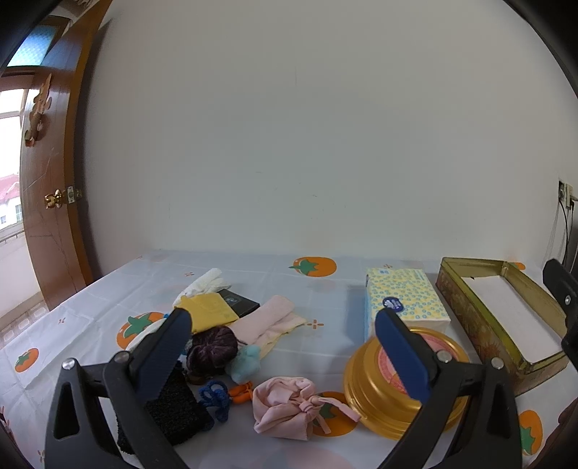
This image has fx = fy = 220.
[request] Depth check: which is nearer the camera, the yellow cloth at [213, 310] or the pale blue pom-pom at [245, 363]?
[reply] the pale blue pom-pom
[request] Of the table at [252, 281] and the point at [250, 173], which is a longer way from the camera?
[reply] the point at [250, 173]
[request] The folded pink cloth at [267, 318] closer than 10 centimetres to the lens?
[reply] no
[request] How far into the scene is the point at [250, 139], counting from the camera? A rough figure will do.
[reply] roughly 43 centimetres
